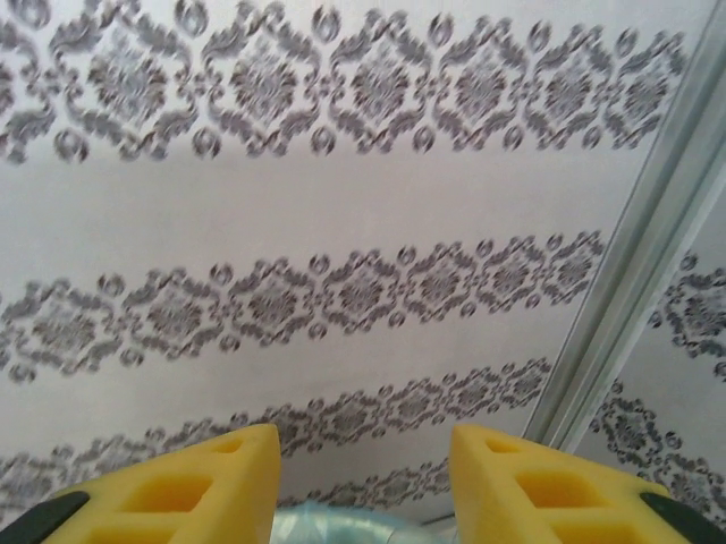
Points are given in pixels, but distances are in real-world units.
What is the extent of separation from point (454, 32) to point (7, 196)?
233 mm

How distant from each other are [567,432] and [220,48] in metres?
0.454

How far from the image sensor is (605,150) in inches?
11.81

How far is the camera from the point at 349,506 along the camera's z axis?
46.2 centimetres

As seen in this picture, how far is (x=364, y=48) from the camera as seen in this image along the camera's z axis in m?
0.220

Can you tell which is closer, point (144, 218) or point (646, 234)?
point (144, 218)

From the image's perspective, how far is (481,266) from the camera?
0.327 m

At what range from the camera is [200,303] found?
0.897 feet

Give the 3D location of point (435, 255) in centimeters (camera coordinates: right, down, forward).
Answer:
(4.9, -1.5, 30.8)

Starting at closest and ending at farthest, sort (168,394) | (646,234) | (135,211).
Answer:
(135,211), (168,394), (646,234)

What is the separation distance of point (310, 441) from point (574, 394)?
251 mm

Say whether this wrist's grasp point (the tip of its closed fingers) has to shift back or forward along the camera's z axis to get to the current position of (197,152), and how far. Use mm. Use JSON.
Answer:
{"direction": "forward", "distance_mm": 130}

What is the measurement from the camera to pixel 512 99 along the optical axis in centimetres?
25.9

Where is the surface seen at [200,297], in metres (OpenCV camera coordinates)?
(-0.099, 0.013, 0.271)

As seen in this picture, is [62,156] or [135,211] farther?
[135,211]

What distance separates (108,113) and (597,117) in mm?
280

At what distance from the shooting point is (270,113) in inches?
8.82

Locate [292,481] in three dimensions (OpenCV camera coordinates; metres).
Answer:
(-0.065, 0.187, 0.406)

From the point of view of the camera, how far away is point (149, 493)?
2.70 inches

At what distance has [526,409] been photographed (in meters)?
0.460

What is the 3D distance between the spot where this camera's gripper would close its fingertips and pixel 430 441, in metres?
0.375

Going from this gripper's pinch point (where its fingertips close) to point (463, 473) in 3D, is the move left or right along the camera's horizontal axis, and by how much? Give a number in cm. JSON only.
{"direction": "right", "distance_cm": 1.8}

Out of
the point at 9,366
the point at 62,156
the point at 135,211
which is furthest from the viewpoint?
the point at 9,366

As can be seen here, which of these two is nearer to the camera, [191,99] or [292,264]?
[191,99]

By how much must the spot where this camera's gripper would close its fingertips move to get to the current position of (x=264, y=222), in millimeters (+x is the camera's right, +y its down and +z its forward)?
(-57, -66, 163)

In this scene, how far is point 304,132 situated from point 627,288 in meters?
0.284

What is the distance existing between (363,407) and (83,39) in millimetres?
308
